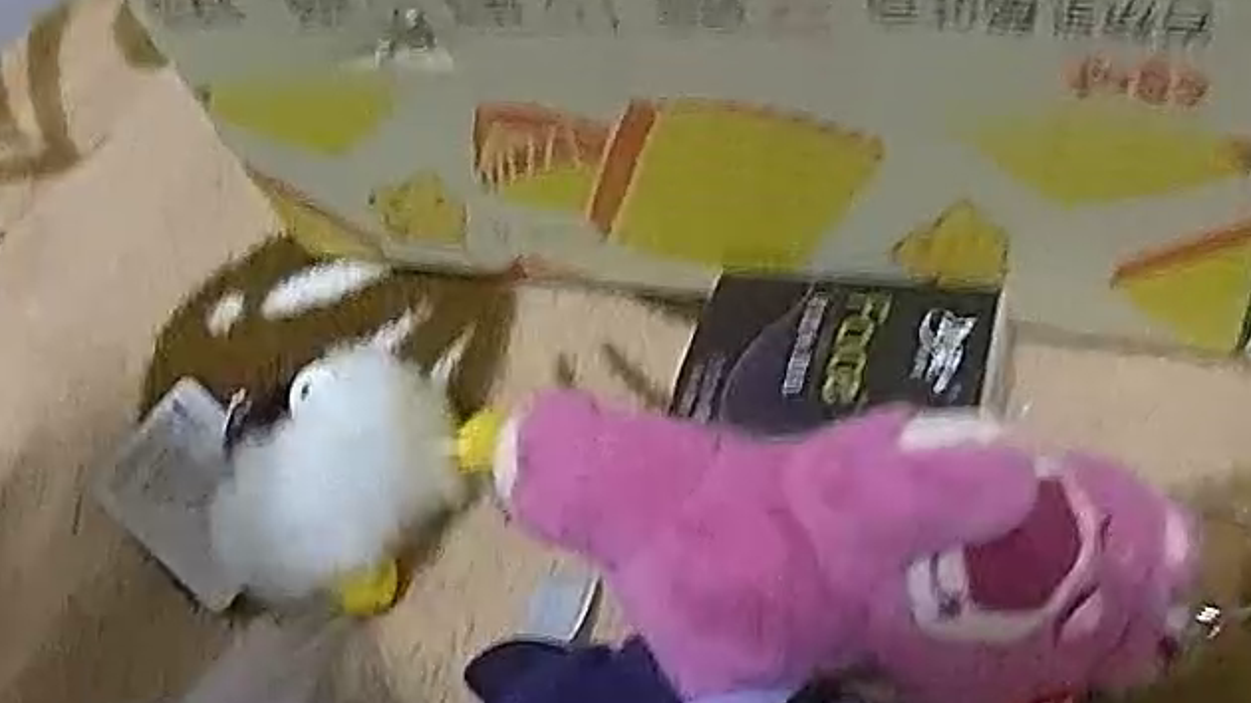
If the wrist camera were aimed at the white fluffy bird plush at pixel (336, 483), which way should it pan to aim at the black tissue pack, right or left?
right

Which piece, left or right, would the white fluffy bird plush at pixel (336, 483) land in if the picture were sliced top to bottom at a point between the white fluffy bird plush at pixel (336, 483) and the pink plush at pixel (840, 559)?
left

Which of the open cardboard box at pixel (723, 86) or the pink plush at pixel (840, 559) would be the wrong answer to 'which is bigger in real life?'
the pink plush

